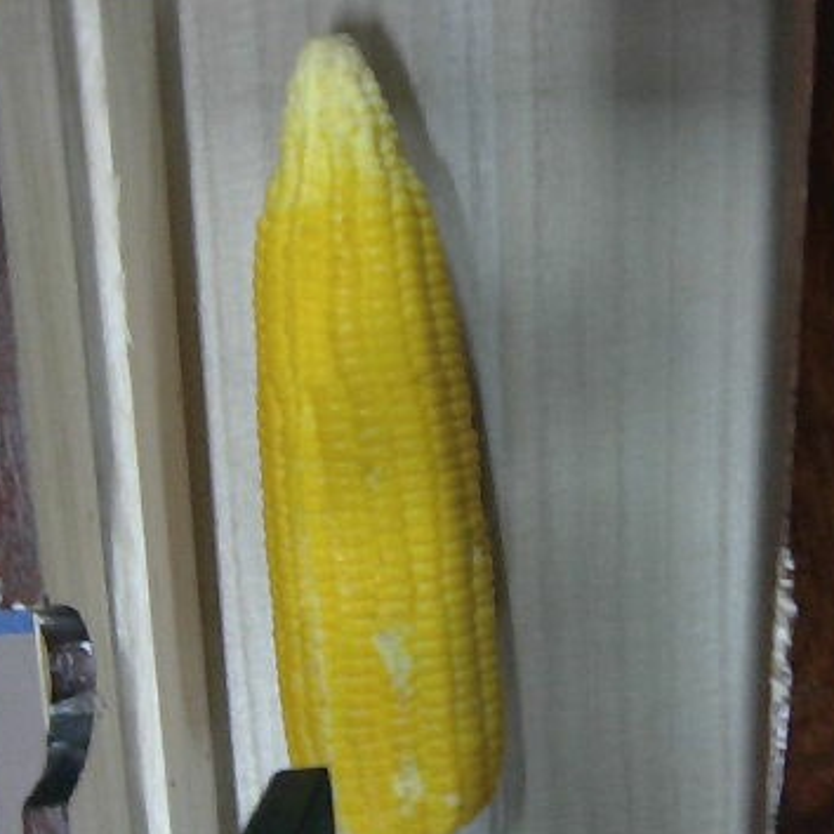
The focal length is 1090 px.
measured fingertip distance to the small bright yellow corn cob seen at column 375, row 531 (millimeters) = 95
